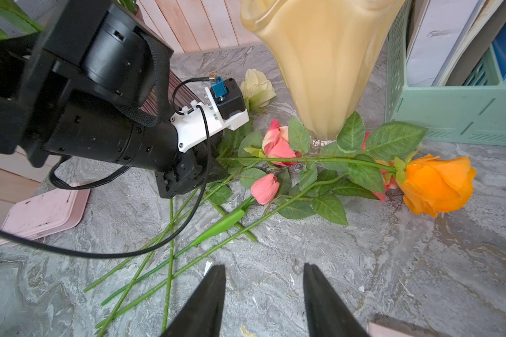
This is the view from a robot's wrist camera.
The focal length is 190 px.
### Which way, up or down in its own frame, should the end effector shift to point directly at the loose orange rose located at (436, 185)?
Down.

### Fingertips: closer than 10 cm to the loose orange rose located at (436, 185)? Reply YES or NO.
NO.

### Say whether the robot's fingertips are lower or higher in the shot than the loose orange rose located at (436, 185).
Lower.

